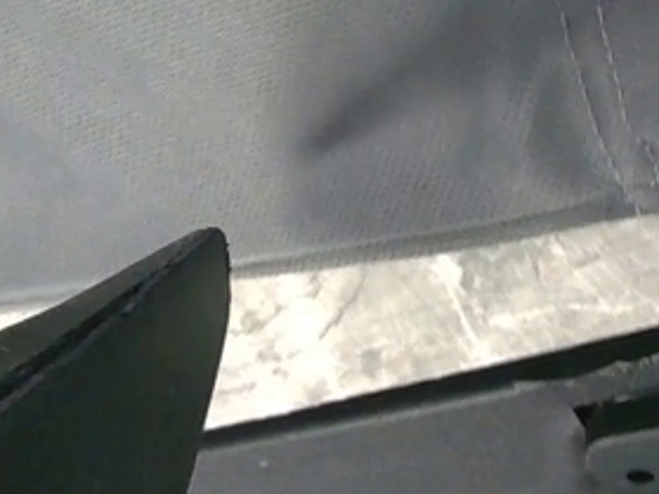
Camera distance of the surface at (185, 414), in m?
The depth is 0.136 meters.
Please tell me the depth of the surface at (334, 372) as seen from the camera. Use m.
About 0.218 meters.
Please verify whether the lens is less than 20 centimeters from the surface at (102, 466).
yes
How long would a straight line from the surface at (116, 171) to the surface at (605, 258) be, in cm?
About 9.4 centimeters, straight-line.
